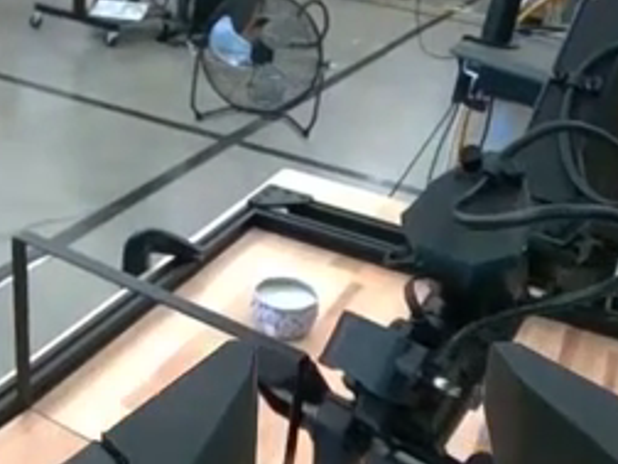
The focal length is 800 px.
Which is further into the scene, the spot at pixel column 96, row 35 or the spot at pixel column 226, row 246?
the spot at pixel column 96, row 35

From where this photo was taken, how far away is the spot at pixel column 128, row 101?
3.13 m

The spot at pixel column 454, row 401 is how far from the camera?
0.40 m

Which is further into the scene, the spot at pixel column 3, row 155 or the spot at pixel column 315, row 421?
the spot at pixel column 3, row 155

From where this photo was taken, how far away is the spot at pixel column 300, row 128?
3.08 m

